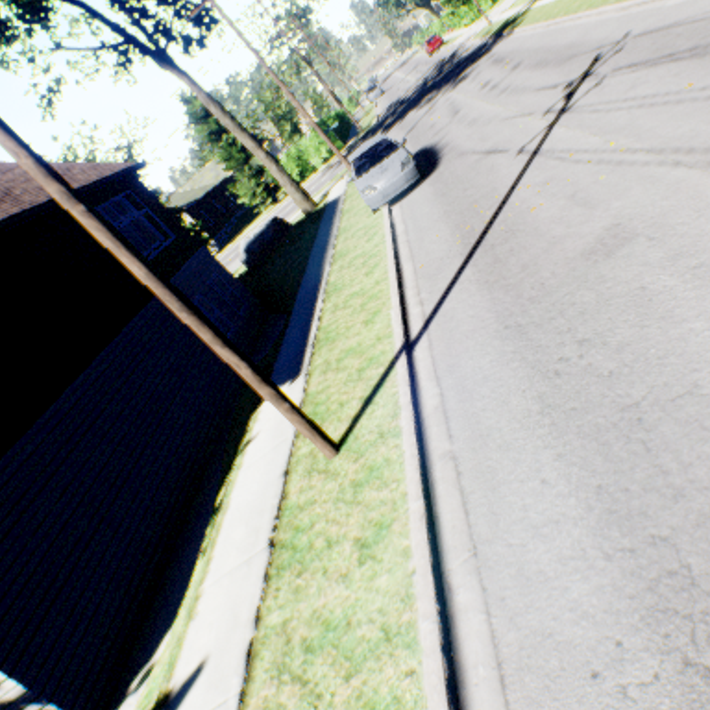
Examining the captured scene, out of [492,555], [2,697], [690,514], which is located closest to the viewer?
[690,514]

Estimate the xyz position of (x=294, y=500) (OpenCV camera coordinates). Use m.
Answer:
(-0.70, 1.74, 7.58)

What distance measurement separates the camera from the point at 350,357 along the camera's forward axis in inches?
389

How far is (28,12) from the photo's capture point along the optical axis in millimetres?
28219

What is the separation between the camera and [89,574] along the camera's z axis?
10.5m

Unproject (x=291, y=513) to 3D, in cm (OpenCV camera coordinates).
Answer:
(-73, 184, 741)

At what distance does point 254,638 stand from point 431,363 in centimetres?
375

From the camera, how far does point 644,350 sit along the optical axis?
511cm

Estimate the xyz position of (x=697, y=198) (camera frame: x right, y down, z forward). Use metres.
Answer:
(3.84, -1.75, 6.17)

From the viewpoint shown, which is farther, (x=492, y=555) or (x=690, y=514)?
(x=492, y=555)

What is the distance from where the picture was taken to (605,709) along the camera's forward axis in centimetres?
338

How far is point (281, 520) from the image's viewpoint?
744cm

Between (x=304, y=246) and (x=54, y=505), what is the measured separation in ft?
45.5

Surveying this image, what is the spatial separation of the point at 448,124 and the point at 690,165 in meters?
15.5

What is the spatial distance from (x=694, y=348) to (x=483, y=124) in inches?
548

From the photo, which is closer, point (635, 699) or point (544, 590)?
point (635, 699)

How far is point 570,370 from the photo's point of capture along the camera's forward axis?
5.67 m

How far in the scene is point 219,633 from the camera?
21.8 ft

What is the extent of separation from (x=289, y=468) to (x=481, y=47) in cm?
3366

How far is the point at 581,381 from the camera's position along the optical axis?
544 cm

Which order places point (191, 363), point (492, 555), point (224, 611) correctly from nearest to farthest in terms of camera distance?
point (492, 555) < point (224, 611) < point (191, 363)

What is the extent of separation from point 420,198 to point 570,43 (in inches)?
297

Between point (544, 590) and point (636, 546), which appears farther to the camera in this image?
point (544, 590)
